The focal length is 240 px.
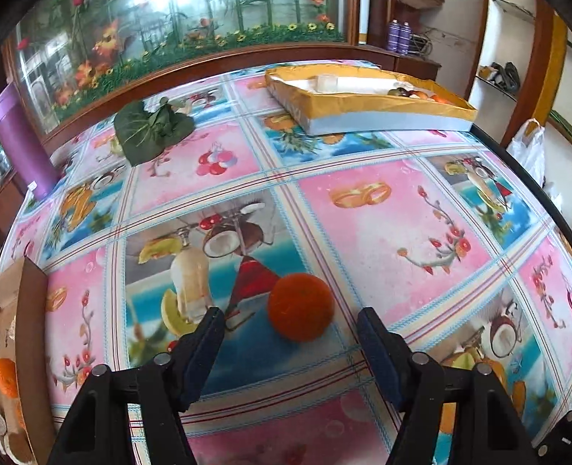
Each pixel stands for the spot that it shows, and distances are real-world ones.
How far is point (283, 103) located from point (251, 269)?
0.740 feet

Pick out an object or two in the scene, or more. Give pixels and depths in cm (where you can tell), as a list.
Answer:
- yellow-lined box [373,101]: 20.2 cm
- orange [300,307]: 10.1 cm
- purple cylinder [19,142]

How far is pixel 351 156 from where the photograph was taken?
208mm

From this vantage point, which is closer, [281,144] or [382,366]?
[382,366]

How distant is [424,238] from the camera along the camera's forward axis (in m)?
0.149

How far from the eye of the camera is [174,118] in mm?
264

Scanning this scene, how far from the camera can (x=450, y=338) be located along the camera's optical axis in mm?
104

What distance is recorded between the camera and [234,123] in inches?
10.39

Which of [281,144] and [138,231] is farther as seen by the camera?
[281,144]

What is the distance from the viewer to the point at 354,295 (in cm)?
12.7

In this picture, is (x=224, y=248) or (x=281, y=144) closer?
(x=224, y=248)

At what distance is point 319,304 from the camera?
0.102 m

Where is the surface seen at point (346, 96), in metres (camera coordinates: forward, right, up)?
(0.193, 0.056, 0.130)

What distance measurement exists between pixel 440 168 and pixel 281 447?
0.266 meters

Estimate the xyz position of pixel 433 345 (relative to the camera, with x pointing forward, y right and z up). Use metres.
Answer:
(0.104, 0.084, -0.063)

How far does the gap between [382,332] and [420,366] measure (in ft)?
0.083

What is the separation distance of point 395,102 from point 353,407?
269mm

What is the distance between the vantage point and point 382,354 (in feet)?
0.251
